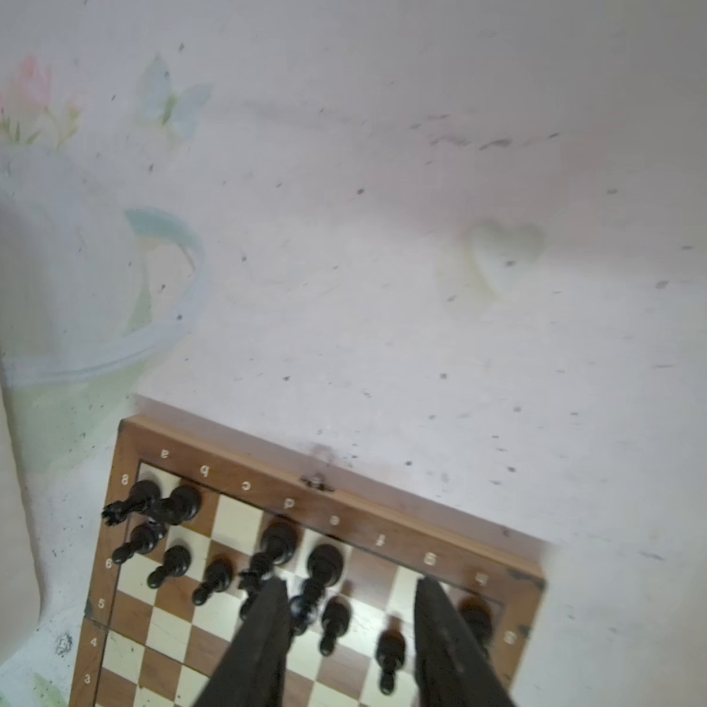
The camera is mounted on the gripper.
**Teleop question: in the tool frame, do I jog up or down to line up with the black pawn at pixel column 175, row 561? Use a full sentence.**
In the gripper's frame, pointing straight at the black pawn at pixel column 175, row 561 requires the gripper to move down.

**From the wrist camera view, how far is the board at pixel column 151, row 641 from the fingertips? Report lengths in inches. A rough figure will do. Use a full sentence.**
Measured at the fingertips, my distance to the board at pixel column 151, row 641 is 8 in.

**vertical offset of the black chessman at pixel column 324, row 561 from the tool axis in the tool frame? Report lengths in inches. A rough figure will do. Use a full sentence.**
The up/down move of the end effector in its own frame that lines it up with the black chessman at pixel column 324, row 561 is 3 in down.

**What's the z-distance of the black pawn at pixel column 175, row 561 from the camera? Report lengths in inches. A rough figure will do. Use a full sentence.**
The black pawn at pixel column 175, row 561 sits 9 in from the camera.

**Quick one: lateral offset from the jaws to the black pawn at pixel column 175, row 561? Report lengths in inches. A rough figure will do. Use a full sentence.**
To be in line with the black pawn at pixel column 175, row 561, the fingertips should slide 4 in left.

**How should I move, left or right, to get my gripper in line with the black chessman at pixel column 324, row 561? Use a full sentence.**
The black chessman at pixel column 324, row 561 is positioned to the gripper's left.

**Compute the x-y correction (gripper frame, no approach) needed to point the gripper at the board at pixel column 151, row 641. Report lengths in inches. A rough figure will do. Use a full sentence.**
To center the board at pixel column 151, row 641 on the tool axis, the gripper moves 5 in left and 6 in down.

